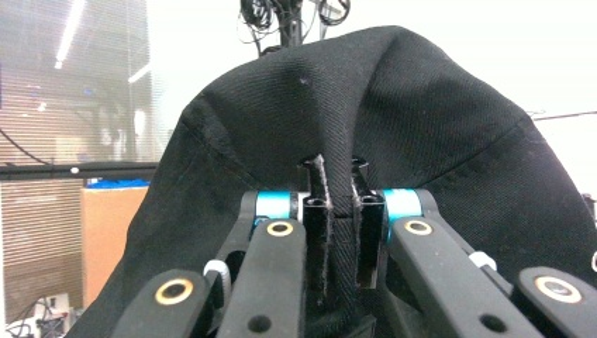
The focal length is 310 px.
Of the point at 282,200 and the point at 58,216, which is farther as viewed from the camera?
the point at 58,216

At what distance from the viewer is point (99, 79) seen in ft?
7.021

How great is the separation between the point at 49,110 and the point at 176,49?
96.7cm

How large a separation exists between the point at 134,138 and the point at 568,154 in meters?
2.578

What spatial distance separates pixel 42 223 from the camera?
2.015m

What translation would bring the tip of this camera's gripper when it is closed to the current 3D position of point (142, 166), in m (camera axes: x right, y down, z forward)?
(-0.518, -0.012, 0.887)

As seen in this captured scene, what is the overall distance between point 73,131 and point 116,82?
1.466 ft

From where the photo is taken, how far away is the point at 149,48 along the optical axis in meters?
2.316

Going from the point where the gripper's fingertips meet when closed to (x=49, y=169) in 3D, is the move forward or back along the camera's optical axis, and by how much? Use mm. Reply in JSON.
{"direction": "forward", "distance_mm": 719}

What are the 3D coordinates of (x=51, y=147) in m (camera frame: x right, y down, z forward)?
(-1.620, -0.140, 1.990)

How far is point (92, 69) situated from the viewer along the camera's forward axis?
2.118 metres

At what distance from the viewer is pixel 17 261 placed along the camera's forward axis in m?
1.929

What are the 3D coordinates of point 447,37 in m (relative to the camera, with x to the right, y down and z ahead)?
(0.797, -0.705, 1.632)

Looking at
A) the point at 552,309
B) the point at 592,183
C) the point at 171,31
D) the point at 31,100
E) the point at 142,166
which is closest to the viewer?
the point at 552,309

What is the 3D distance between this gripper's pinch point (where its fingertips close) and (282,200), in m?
0.028

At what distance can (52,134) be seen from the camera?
1.996 m

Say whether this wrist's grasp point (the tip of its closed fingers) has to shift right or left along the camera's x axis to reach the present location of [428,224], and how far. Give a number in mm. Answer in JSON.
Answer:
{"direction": "right", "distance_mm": 23}

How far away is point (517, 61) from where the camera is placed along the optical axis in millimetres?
1456

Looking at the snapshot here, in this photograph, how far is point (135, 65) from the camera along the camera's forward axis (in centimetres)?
226.6

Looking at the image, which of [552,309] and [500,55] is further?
[500,55]

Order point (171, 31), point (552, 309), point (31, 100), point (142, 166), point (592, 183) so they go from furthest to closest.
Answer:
point (171, 31) > point (31, 100) > point (592, 183) > point (142, 166) > point (552, 309)

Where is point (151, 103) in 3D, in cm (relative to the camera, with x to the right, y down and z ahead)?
(-111.8, -49.5, 231.8)

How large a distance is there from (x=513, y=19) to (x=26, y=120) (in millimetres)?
2827

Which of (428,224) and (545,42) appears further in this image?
(545,42)

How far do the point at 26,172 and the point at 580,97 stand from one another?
6.699ft

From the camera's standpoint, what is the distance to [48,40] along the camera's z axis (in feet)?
6.556

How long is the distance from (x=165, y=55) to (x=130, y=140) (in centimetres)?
71.4
